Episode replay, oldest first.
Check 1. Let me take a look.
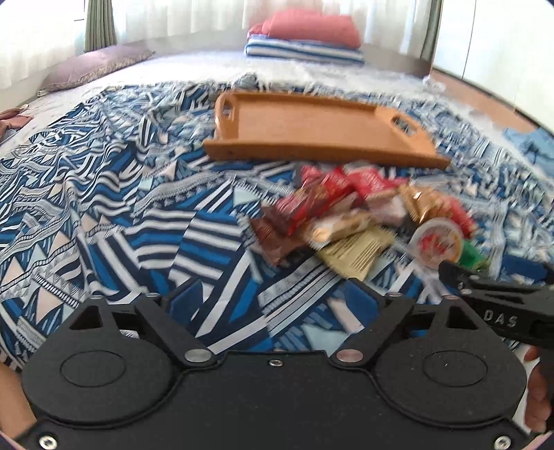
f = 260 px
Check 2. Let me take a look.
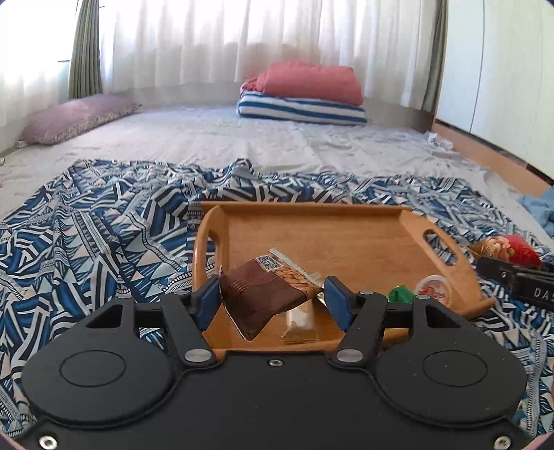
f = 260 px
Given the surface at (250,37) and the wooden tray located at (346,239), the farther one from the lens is the surface at (250,37).
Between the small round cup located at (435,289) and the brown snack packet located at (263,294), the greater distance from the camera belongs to the small round cup.
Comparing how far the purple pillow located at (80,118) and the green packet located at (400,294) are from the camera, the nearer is the green packet.
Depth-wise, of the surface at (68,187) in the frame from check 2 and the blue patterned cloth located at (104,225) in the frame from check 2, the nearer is the blue patterned cloth located at (104,225) in the frame from check 2.
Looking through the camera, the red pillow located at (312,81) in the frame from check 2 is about 1124 millimeters away.
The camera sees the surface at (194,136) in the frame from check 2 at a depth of 800 millimeters.
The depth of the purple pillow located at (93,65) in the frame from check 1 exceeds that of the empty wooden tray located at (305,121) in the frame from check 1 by 475 millimeters.
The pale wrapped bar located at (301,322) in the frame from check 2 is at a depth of 221 millimeters.
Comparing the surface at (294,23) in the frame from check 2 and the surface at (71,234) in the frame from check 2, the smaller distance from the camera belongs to the surface at (71,234) in the frame from check 2.
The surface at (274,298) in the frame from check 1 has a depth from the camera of 173 millimeters.
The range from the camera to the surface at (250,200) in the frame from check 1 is 250 millimeters.
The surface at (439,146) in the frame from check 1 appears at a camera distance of 439 millimeters.
